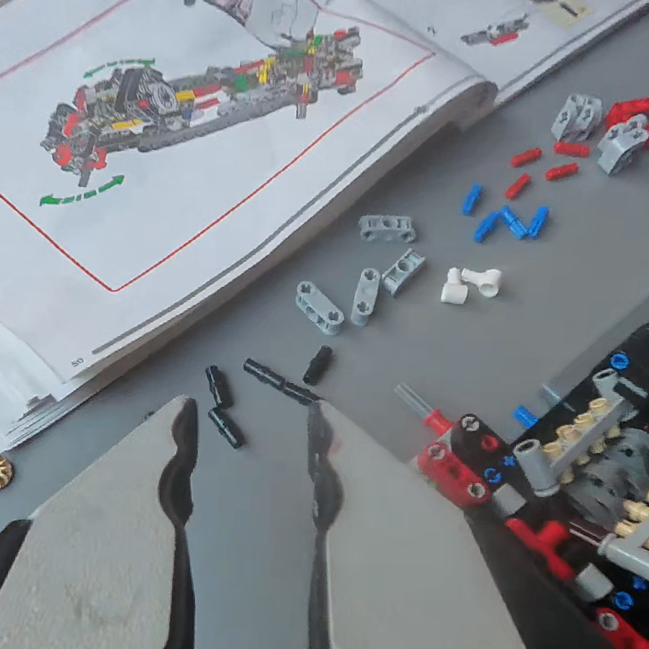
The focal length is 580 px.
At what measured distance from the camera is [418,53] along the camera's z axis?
30.4cm

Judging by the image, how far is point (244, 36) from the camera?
31.6cm

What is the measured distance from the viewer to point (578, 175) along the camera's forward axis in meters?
0.306

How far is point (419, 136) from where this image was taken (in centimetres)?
27.9

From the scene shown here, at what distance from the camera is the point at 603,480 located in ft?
0.572

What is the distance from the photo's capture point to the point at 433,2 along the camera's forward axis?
0.363 metres

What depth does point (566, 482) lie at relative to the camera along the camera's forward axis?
17.6 cm

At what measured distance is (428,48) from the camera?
309 mm

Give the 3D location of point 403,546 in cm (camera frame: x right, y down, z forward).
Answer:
(1.2, 3.5, 8.5)

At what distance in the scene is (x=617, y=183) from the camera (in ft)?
1.004
